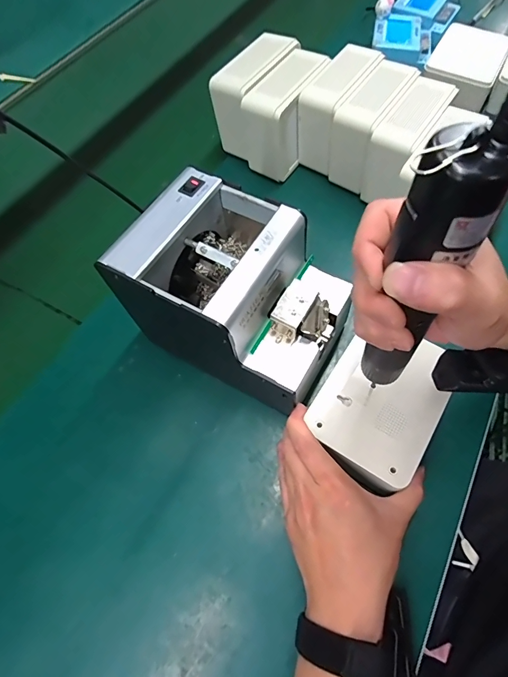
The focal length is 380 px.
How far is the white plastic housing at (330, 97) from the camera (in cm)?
52.3
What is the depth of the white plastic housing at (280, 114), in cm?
52.3
